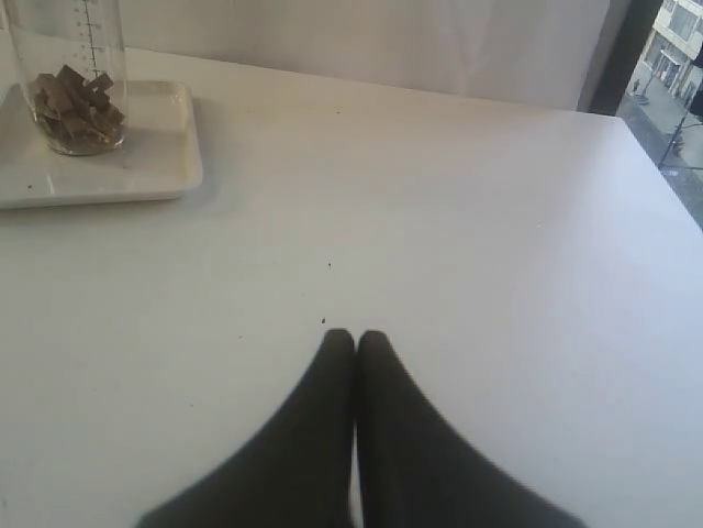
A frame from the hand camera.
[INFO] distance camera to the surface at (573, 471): 29.3 cm
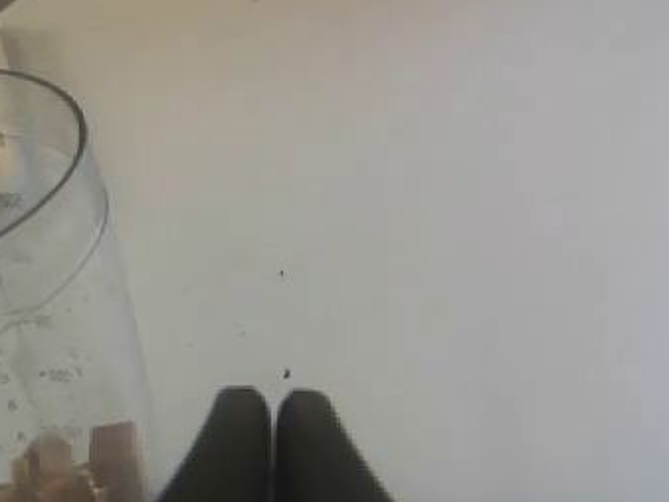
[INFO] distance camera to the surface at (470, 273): 40.5 cm
